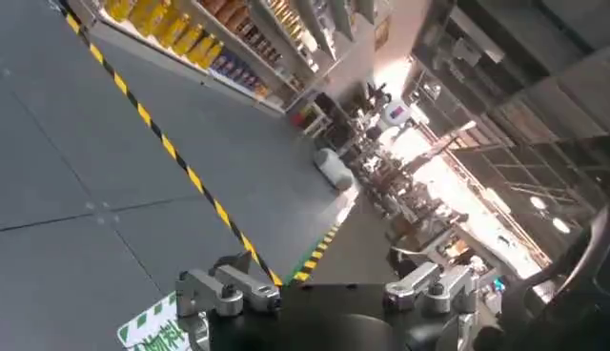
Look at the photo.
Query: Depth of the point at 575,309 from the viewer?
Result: Looks like 60.4 cm.
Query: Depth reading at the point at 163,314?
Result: Looks like 67.4 cm.
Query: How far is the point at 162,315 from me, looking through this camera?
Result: Looks like 67.0 cm.
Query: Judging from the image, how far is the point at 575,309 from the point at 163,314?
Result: Around 84.5 cm.
